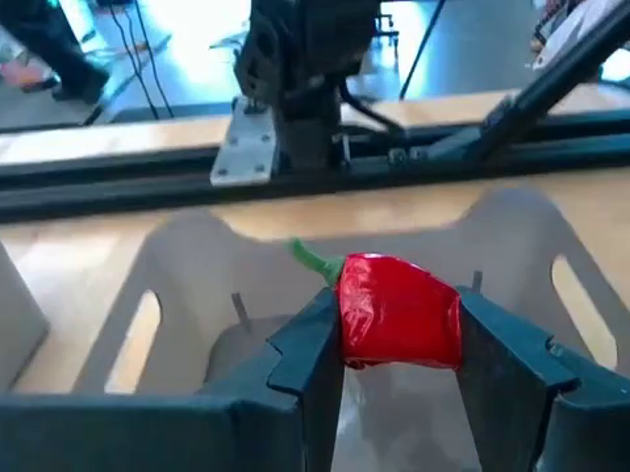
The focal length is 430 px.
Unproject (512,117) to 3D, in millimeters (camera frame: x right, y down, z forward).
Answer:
(147, -88, 304)

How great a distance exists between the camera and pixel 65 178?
39.6cm

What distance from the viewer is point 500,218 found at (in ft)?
0.697

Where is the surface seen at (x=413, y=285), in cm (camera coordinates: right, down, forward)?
(2.3, 1.2, 9.6)

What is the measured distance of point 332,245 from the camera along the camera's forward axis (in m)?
0.227

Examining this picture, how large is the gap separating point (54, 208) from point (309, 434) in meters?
0.361

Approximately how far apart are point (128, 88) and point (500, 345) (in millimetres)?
3215

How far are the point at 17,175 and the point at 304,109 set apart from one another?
266 mm

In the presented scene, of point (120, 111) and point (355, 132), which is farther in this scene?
point (120, 111)

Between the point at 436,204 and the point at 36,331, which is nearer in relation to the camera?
the point at 36,331

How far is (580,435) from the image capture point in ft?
0.164

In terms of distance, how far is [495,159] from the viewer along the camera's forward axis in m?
0.328

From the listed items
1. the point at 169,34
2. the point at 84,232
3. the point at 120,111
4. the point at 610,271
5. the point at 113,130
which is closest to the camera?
the point at 610,271

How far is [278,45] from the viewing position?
27.4 centimetres

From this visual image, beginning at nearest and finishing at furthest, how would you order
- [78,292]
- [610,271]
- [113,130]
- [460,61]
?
[610,271] < [78,292] < [113,130] < [460,61]

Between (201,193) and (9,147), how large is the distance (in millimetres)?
260

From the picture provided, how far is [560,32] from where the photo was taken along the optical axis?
1927mm

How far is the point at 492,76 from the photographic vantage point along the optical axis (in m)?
2.157

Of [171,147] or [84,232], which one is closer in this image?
[84,232]

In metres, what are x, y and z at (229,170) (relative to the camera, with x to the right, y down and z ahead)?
(-0.068, -0.053, 0.353)

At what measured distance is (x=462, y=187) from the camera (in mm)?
323

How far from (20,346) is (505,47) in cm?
280.7

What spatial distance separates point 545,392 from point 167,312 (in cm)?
18.0
